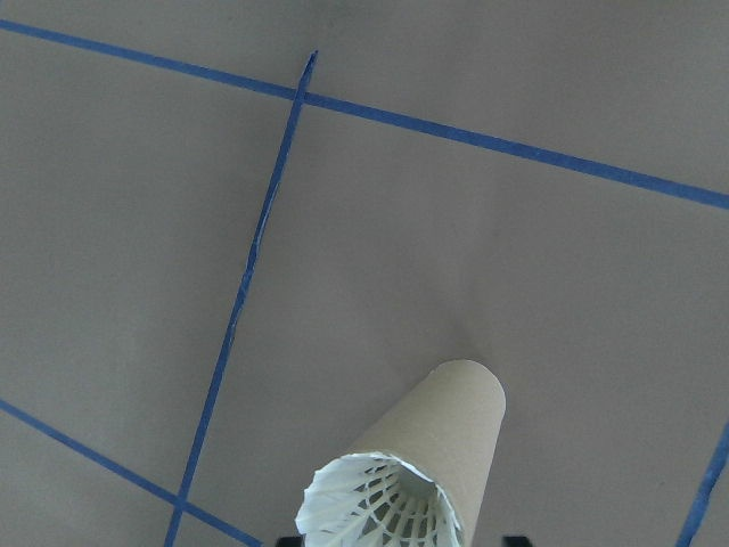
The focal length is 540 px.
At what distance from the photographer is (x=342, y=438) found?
0.45 metres

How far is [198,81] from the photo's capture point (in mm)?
496

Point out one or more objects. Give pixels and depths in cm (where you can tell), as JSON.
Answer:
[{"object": "bucket", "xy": [458, 413], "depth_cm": 31.5}, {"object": "skirt", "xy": [378, 501]}]

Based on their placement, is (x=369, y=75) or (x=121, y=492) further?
(x=121, y=492)

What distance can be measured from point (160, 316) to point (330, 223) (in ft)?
0.64

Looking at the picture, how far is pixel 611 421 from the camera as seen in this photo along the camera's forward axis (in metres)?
0.39

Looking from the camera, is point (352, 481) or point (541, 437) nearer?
point (352, 481)

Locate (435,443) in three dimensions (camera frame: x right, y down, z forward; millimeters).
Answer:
(36, 80, 269)

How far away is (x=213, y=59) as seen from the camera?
0.49 meters

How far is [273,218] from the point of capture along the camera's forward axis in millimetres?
473

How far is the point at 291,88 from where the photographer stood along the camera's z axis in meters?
0.47

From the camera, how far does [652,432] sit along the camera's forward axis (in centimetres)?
38.0

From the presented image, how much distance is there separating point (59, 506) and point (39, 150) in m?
0.37

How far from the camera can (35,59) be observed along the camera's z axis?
0.56m

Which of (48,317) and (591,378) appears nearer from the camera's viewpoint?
(591,378)

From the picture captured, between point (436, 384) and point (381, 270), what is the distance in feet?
0.39

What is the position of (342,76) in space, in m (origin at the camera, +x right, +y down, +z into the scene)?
(-0.018, -0.174, 0.452)

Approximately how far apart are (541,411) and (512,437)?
3.0 centimetres
